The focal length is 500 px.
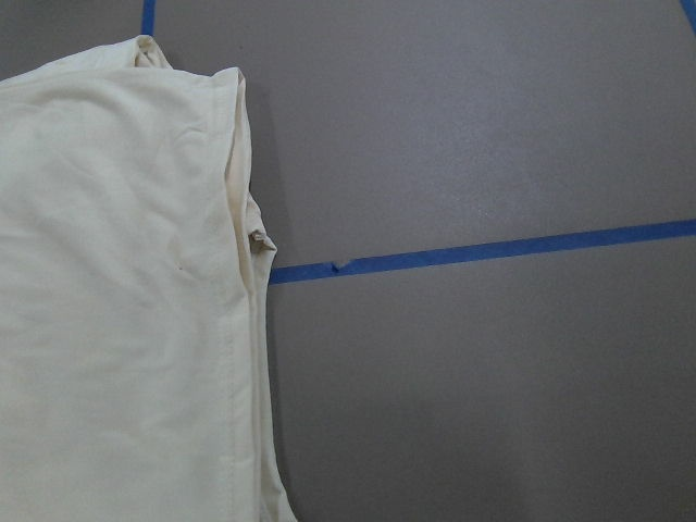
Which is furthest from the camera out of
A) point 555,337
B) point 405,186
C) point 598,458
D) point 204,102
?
point 204,102

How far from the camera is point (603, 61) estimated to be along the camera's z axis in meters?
0.34

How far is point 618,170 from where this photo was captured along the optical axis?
0.31 meters

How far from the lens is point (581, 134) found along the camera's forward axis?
0.33 m

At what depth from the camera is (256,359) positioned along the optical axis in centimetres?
28.6

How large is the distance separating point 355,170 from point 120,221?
0.513ft

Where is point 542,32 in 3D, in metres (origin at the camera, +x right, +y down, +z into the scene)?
(0.138, -0.163, 0.359)

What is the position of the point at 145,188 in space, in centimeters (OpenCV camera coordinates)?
(-13.7, -4.8, 33.8)

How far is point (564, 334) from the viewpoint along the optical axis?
279 mm

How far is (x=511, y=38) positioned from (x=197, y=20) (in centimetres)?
24.0

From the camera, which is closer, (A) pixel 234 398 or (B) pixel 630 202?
(A) pixel 234 398

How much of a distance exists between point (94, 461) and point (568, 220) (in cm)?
30.2

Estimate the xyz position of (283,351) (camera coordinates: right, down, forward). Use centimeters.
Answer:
(-3.8, 5.3, 28.8)

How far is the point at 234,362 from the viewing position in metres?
0.29

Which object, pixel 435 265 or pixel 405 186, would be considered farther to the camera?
pixel 405 186

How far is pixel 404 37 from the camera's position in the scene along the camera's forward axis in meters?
0.37

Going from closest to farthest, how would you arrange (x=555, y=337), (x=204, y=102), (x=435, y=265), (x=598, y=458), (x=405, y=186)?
(x=598, y=458) < (x=555, y=337) < (x=435, y=265) < (x=405, y=186) < (x=204, y=102)

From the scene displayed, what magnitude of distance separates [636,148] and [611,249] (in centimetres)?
7.4

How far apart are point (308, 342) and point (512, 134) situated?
0.19 meters

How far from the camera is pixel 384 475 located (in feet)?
0.85

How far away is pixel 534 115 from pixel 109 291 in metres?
0.29

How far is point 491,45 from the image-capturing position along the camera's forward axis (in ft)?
1.18
